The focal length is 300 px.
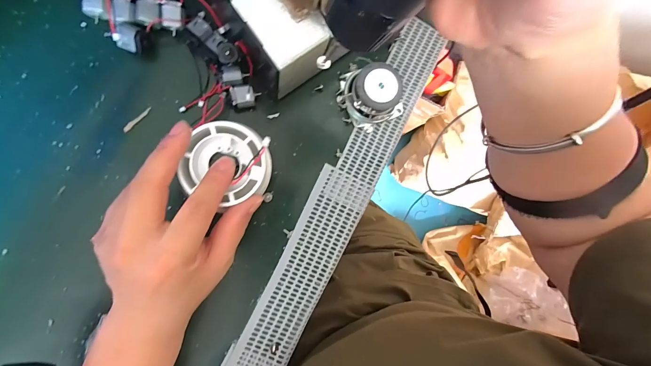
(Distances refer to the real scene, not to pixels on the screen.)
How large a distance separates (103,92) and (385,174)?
2.949 ft

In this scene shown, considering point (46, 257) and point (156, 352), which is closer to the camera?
point (156, 352)

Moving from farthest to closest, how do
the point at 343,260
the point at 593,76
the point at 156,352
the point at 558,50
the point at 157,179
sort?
the point at 343,260 → the point at 156,352 → the point at 157,179 → the point at 593,76 → the point at 558,50

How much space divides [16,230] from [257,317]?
0.207 m

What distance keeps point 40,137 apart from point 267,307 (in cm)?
23.7

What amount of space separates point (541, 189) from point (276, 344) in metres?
0.248

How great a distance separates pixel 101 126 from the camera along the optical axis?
256 millimetres

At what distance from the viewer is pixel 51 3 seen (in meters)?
0.249

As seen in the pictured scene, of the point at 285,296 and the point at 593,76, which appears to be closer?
the point at 593,76

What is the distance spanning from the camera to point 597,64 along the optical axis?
132 millimetres

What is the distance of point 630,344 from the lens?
0.501 feet

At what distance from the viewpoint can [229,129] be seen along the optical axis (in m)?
0.198

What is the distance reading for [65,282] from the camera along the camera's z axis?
248 mm

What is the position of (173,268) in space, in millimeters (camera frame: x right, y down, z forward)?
(-83, 47, 165)

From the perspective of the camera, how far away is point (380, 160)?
30.1cm

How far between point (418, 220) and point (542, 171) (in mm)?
918

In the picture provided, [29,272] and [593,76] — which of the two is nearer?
[593,76]

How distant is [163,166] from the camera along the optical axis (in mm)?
174

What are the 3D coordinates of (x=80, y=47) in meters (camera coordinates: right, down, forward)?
(-0.206, -0.113, 0.253)

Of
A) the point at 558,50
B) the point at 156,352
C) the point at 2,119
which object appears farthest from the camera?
the point at 2,119

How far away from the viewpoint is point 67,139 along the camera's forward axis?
251 millimetres

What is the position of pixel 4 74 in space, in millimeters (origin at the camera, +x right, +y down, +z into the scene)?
(-253, -86, 239)

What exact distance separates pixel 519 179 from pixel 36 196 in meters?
0.370
